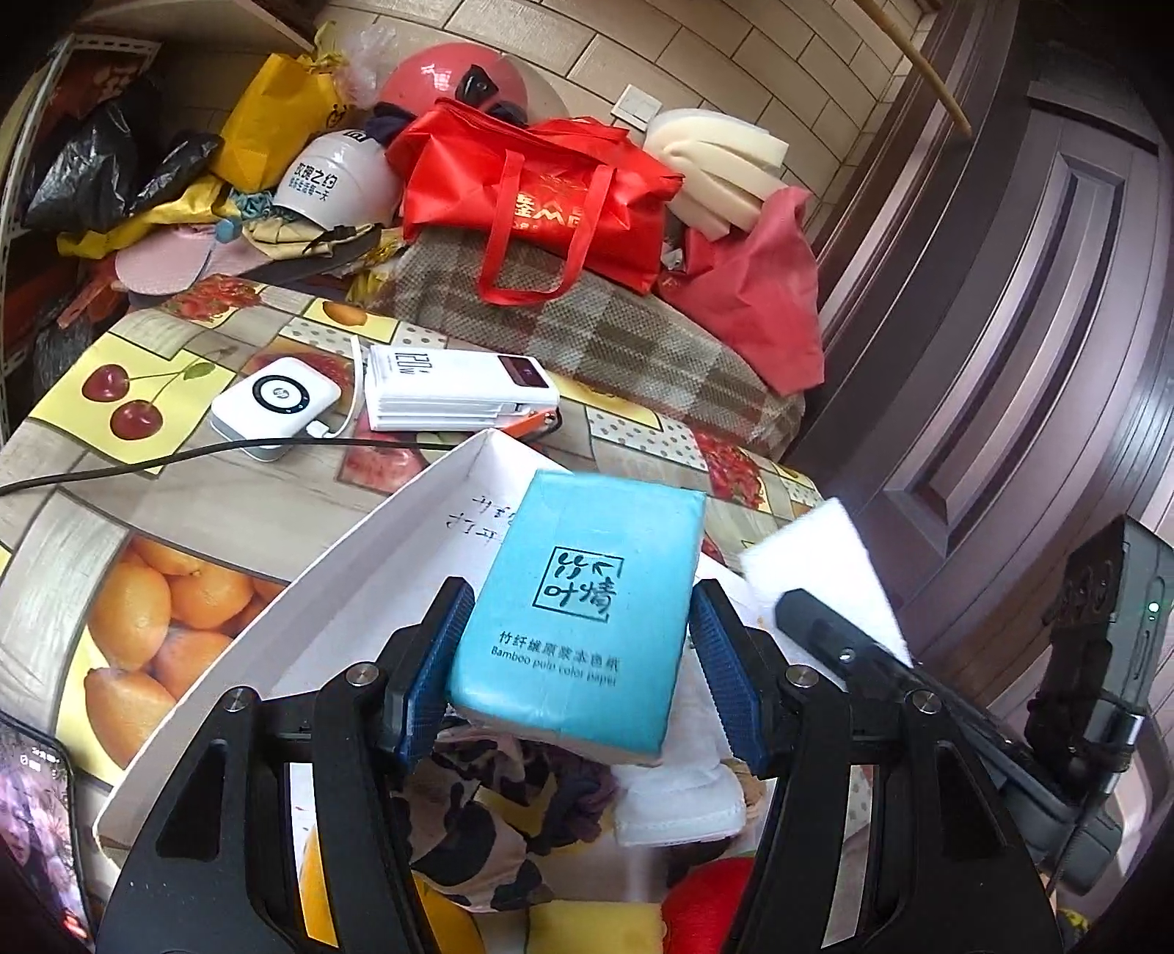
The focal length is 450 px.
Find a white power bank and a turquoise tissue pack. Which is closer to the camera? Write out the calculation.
White power bank: pixel (458, 386), depth: about 31.2 cm
Turquoise tissue pack: pixel (579, 616), depth: about 9.5 cm
Compare the depths: 9.5 < 31.2
Answer: turquoise tissue pack
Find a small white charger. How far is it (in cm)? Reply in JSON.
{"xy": [278, 399], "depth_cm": 23.6}
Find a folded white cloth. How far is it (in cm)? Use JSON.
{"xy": [679, 799], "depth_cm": 11.5}
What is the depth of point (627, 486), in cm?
11.7
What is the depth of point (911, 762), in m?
0.047
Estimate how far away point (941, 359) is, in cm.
70.3
